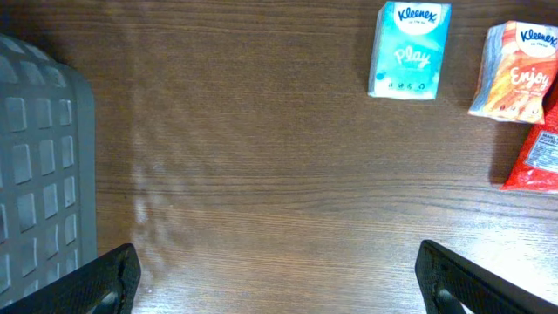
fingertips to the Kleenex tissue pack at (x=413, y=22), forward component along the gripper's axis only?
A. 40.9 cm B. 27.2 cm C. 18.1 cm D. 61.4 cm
C
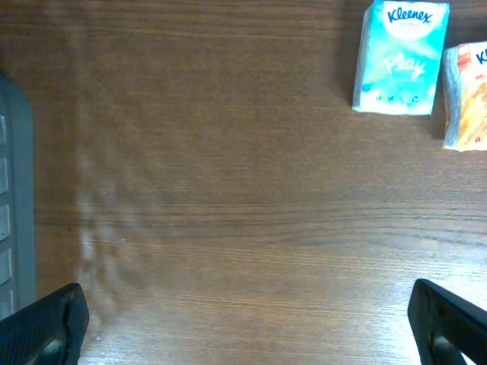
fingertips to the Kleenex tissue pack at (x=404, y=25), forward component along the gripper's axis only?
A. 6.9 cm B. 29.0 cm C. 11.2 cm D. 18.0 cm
D
